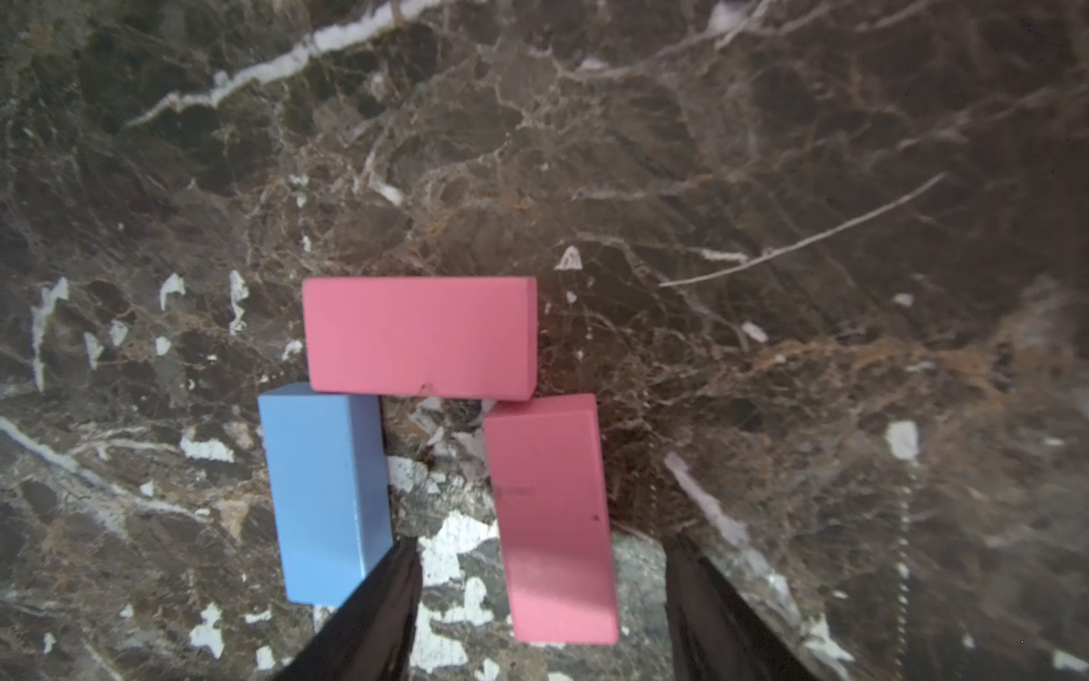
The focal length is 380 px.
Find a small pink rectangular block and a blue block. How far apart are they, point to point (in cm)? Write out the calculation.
Small pink rectangular block: at (440, 336), depth ≈ 9.6 cm
Blue block: at (323, 431), depth ≈ 10.4 cm
Difference across the image ≈ 4.2 cm
Depth difference = 10.4 − 9.6 = 0.8 cm
Total distance = √(difference across the image² + depth difference²) = √(4.2² + 0.8²) = 4.3 cm
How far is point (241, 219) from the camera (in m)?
0.116
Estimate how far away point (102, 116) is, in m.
0.118
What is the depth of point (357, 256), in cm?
11.2
